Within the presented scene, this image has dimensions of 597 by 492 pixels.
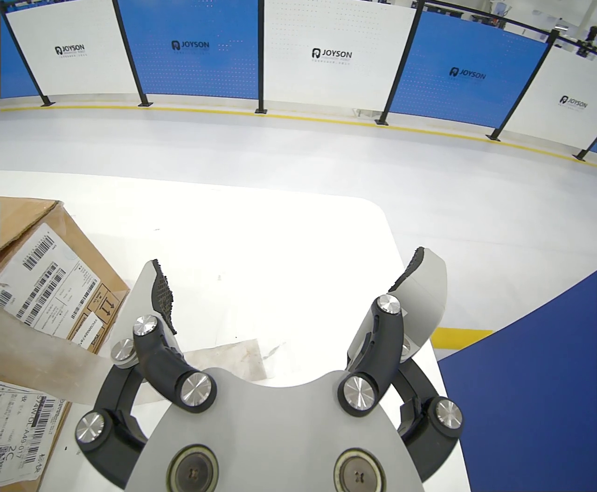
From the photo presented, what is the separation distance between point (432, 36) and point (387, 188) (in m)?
1.72

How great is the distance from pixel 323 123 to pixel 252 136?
82.3 cm

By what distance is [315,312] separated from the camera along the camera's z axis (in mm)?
316

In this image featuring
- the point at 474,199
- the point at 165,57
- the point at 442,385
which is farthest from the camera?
the point at 165,57

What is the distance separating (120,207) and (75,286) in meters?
0.25

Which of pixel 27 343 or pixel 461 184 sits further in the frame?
pixel 461 184

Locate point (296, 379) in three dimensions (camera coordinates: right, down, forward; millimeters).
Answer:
(18, 160, 263)

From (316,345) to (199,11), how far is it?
294.5cm

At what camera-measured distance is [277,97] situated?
2.44m

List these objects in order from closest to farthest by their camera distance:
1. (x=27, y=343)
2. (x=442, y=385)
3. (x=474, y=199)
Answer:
1. (x=27, y=343)
2. (x=442, y=385)
3. (x=474, y=199)

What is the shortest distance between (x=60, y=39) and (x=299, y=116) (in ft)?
8.66

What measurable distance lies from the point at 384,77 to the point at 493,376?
8.858ft

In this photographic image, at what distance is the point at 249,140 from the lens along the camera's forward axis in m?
2.04

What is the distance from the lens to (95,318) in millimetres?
268

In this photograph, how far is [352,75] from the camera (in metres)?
2.22

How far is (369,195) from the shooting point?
1.58m

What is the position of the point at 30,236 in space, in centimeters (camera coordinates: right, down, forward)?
(-21.3, -0.6, 18.5)

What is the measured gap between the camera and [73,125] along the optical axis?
7.140 feet

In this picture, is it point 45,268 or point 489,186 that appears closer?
point 45,268

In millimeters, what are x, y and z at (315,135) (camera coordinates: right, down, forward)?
(333, -1056, 2175)

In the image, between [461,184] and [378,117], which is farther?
[378,117]

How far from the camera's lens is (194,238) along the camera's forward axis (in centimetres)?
39.5

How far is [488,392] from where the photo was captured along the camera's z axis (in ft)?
1.94
